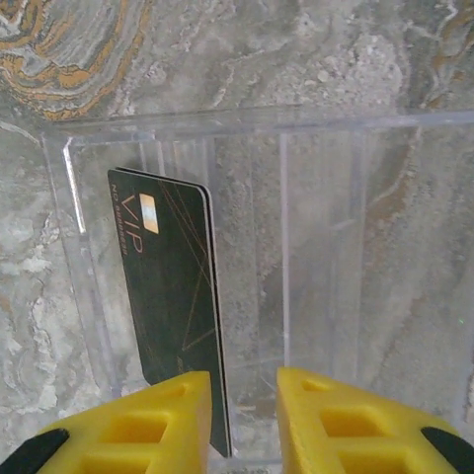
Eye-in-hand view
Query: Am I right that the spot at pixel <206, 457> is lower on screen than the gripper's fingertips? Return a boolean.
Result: True
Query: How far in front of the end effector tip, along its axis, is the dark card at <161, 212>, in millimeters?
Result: 30
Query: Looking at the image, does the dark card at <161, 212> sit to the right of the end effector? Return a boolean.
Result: False
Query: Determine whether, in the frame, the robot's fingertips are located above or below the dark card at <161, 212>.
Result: Below
